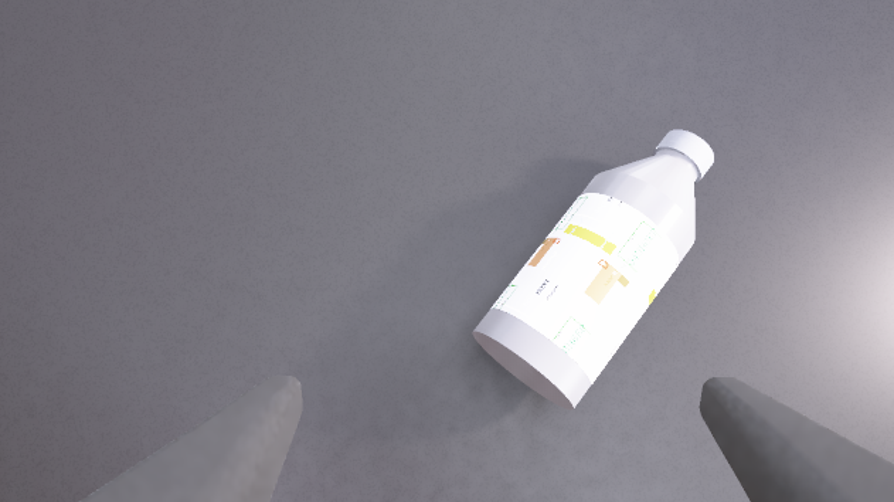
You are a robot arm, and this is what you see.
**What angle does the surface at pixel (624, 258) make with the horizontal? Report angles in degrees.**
~9°

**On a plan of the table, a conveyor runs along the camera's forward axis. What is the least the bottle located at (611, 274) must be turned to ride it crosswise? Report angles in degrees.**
~52°

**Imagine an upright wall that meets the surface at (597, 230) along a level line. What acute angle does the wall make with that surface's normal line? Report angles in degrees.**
~25°

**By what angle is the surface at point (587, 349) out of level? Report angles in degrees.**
~33°

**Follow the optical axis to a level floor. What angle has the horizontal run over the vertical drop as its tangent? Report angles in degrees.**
~15°

